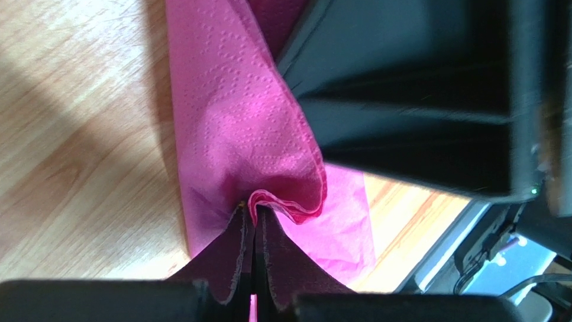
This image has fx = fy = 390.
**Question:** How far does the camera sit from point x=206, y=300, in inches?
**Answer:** 1.4

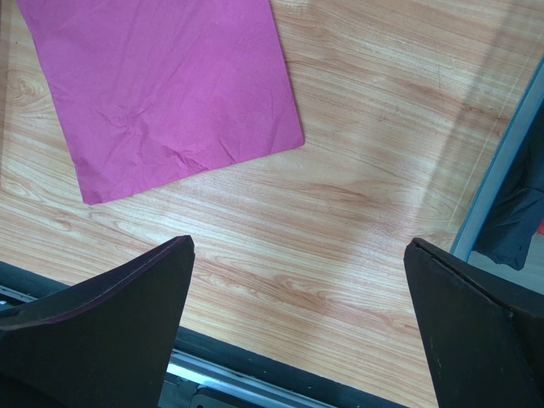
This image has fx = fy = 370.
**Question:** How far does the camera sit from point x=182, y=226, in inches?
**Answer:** 12.8

